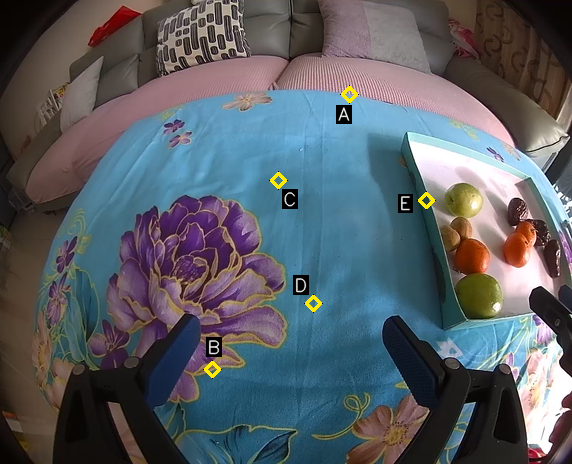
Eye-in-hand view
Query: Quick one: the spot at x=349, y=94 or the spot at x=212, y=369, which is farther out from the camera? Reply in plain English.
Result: The spot at x=349, y=94, it's more distant.
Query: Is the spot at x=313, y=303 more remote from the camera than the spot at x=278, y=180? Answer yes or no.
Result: No.
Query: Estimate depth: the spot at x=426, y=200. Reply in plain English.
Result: 17.6 cm.
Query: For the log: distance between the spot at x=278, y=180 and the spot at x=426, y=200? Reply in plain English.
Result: Roughly 15.0 cm.
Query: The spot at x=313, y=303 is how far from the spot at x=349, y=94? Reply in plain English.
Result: Around 38.0 cm, point to point.
